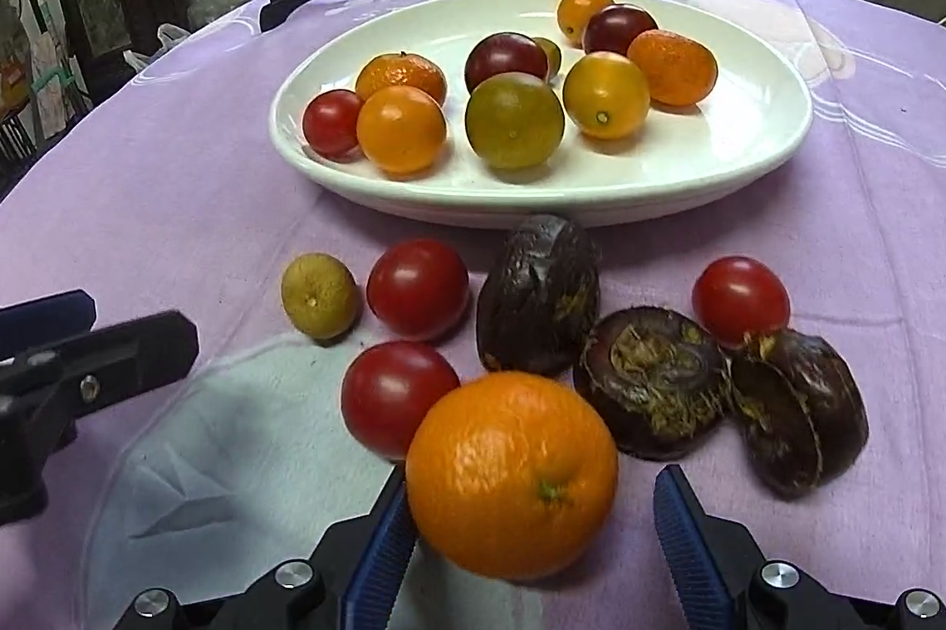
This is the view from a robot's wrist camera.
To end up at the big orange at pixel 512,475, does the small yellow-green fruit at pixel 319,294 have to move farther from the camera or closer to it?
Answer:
Closer
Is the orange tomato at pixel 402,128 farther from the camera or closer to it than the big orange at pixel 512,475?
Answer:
Farther
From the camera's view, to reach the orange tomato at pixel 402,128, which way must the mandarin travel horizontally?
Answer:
Left
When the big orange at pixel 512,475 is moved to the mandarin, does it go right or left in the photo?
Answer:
Right
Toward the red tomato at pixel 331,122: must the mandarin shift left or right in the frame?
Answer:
Left
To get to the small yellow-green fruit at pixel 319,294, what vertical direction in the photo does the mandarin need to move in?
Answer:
Down
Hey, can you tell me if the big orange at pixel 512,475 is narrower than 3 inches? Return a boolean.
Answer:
True
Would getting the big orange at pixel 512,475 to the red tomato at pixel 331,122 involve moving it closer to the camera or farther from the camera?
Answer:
Farther
